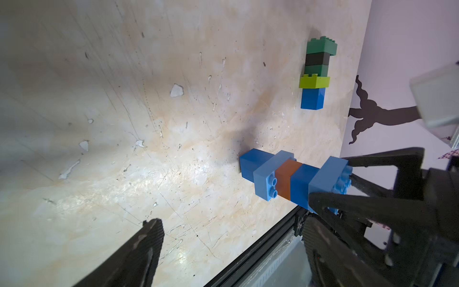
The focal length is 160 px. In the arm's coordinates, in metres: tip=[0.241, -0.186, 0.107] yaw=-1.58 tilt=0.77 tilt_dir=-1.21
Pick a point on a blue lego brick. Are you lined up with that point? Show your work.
Blue lego brick: at (265, 180)
Going straight down, the gripper lands at: (169, 175)
Gap right in the picture ≈ 0.084 m
Gap up in the picture ≈ -0.012 m
Picture right, in the arm's axes = (cos(yaw), sin(yaw)) = (cos(-1.58), sin(-1.58)) = (-0.009, -1.000)
Picture up, in the arm's axes = (-sin(yaw), cos(yaw)) = (1.000, -0.009)
Move = gap right · picture right + gap up · picture up = 0.084 · (-0.009, -1.000) + (-0.012) · (1.000, -0.009) = (-0.013, -0.084) m
Goal = tip + move = (0.241, -0.186) + (-0.013, -0.084) = (0.228, -0.270) m
Length of the move = √((-0.013)² + (-0.084)²) = 0.085 m
Lined up (within 0.02 m)? 0.085 ≥ 0.02, so no
